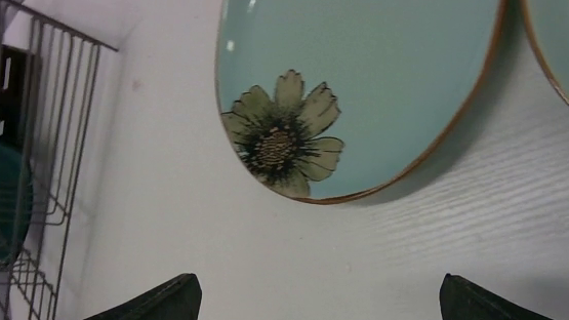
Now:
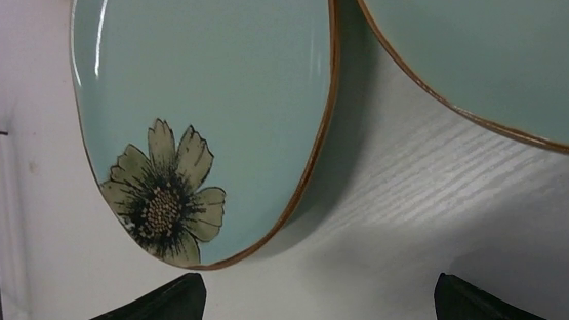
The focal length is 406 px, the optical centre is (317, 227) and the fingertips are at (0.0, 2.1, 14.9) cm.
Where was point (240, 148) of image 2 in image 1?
[368, 110]
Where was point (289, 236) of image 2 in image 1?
[399, 189]
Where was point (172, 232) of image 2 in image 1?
[283, 167]
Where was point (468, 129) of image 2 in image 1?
out of view
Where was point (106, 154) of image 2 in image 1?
[233, 88]
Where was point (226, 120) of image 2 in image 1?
[361, 84]
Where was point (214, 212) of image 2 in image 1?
[329, 158]
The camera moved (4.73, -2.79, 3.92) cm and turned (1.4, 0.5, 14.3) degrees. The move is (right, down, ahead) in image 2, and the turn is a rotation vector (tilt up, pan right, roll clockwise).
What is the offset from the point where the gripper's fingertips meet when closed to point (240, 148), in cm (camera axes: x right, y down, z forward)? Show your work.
Match in image 1: (368, 110)
Lens distortion: small
Corrected for the turn = (368, 110) rotated by (-1.4, -0.5, -14.3) degrees = (335, 112)
Shift in x = 335 − 240 = 95 px
Pixels from centre = 335 − 317 = 18 px
Depth = (focal length × move right − pixels from centre × move ahead) ÷ shift = (406 × 4.73 − 18 × 3.92) ÷ 95 = (1920.38 − 70.56) ÷ 95 = 1849.82 ÷ 95 = 19.5 cm
Right of the camera = (x − centre x) × depth ÷ focal length = (240 − 317) × 19.5 ÷ 406 = -3.7 cm
Down from the camera = (y − centre y) × depth ÷ focal length = (148 − 227) × 19.5 ÷ 406 = -3.8 cm
Offset = (right, down, depth) − fingertips = (-3.7, -3.8, 19.5) − (0.0, 2.1, 14.9) = (-3.7, -5.9, 4.6) cm
Between the fingers? no
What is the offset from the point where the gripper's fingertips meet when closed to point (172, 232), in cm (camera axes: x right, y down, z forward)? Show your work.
Match in image 1: (283, 167)
Lens distortion: small
Corrected for the turn = (283, 167) rotated by (-1.4, -0.5, -14.3) degrees = (267, 188)
Shift in x = 267 − 172 = 95 px
Pixels from centre = 267 − 317 = -50 px
Depth = (focal length × move right − pixels from centre × move ahead) ÷ shift = (406 × 4.73 − (-50) × 3.92) ÷ 95 = (1920.38 − (-196)) ÷ 95 = 2116.38 ÷ 95 = 22.3 cm
Right of the camera = (x − centre x) × depth ÷ focal length = (172 − 317) × 22.3 ÷ 406 = -8.0 cm
Down from the camera = (y − centre y) × depth ÷ focal length = (232 − 227) × 22.3 ÷ 406 = 0.3 cm
Offset = (right, down, depth) − fingertips = (-8.0, 0.3, 22.3) − (0.0, 2.1, 14.9) = (-8.0, -1.8, 7.4) cm
Between the fingers? no
